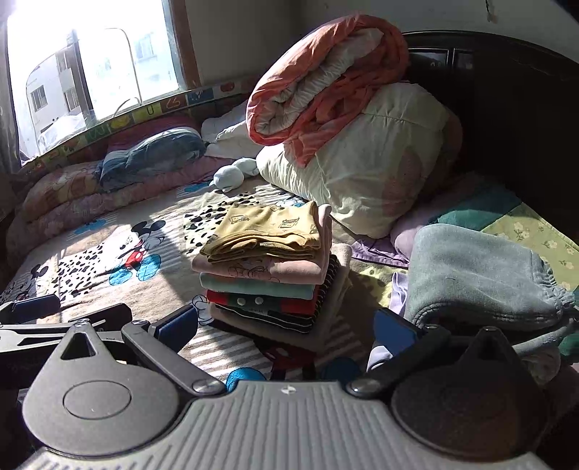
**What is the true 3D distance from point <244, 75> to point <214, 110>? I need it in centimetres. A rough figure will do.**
The distance is about 31 centimetres.

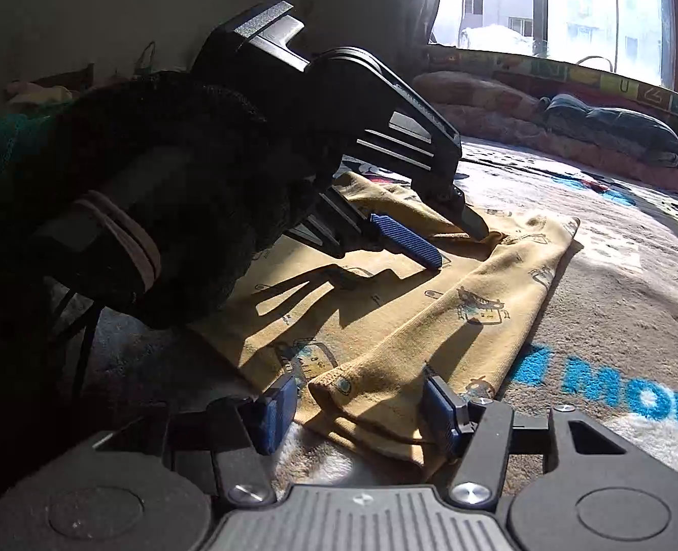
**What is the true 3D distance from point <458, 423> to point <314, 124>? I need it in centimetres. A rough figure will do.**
The distance is about 14 centimetres.

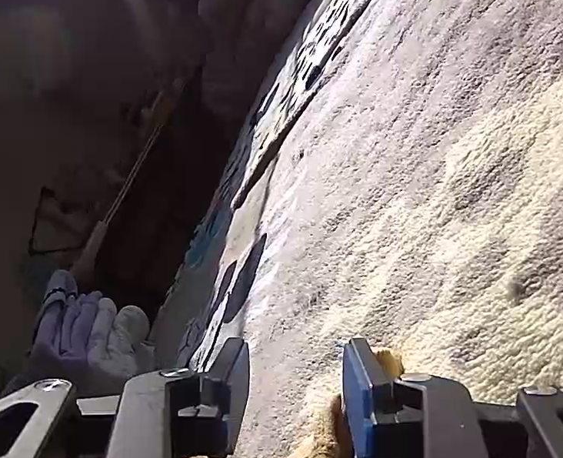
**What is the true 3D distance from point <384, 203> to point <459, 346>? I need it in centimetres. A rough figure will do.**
The distance is about 9 centimetres.

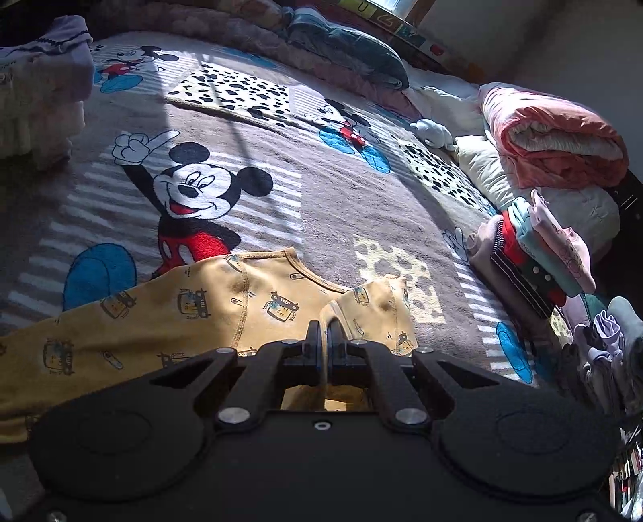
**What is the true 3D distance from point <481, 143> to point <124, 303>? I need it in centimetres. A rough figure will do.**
The distance is about 119 centimetres.

